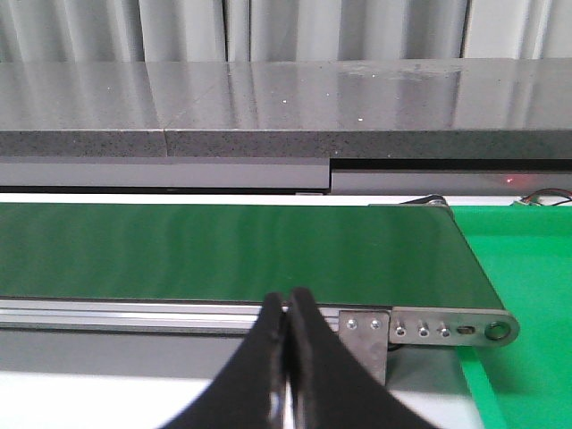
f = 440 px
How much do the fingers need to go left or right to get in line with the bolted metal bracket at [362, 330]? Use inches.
1.9 inches to the right

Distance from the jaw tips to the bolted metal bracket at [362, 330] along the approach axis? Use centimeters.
15.0 centimeters

